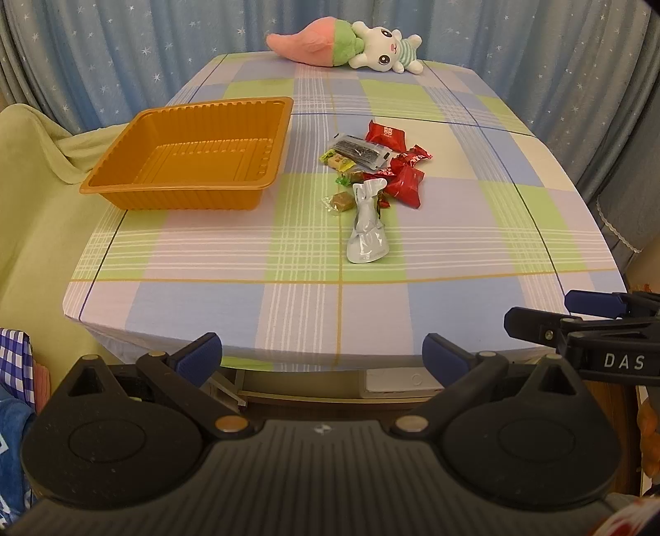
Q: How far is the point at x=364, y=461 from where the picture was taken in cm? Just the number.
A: 4.9
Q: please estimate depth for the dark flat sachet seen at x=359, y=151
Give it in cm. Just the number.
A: 41.5
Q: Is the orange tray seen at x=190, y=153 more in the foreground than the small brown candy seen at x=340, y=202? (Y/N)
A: N
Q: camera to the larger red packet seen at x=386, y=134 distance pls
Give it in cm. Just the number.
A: 43.6
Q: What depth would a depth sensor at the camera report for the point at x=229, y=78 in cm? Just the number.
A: 62.1
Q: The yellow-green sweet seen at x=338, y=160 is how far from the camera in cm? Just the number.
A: 41.5
